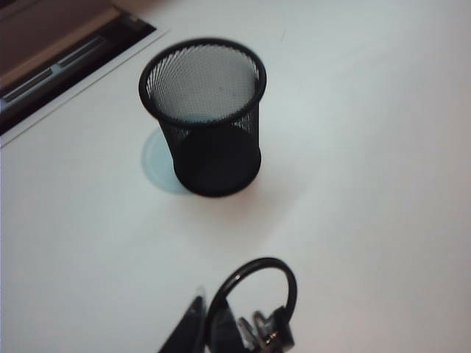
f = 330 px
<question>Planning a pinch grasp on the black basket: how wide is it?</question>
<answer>7.8 cm</answer>
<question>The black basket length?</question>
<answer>13.0 cm</answer>
